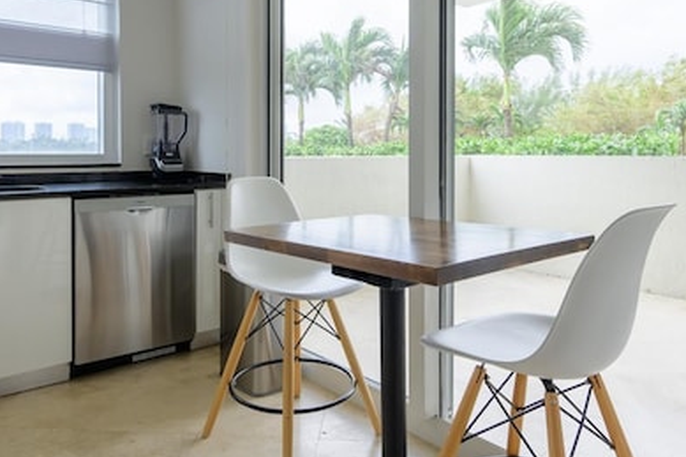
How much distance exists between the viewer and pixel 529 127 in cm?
193

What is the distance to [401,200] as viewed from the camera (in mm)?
2326

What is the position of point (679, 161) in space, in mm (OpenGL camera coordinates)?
(882, 184, -1617)

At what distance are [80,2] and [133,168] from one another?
101 centimetres

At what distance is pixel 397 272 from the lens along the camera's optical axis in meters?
1.21

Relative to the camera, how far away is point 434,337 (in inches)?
59.1

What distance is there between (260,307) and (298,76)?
3.82 ft

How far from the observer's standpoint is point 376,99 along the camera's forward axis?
2.43 m

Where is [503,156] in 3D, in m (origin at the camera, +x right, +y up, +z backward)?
(0.54, 0.25, -2.01)

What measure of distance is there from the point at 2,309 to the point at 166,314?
79 cm

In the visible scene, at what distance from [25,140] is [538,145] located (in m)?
2.62

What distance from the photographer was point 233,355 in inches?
79.1

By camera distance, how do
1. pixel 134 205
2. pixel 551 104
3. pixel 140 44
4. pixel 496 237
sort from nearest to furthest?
pixel 496 237 → pixel 551 104 → pixel 134 205 → pixel 140 44

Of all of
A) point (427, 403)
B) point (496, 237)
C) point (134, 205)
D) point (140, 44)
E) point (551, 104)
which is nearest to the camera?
point (496, 237)

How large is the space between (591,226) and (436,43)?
81cm

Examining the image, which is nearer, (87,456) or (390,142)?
(87,456)

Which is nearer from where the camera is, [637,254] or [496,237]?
[637,254]

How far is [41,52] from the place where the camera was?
9.59ft

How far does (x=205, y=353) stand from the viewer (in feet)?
10.0

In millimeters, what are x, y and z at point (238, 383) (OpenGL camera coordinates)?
(-469, -682, -2557)

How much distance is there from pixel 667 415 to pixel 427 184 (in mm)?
971

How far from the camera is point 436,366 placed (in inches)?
87.3
